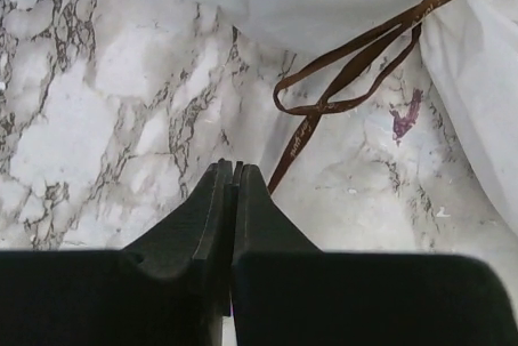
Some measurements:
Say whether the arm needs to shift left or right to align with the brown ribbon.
Right.
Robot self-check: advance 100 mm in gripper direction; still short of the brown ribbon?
Nope.
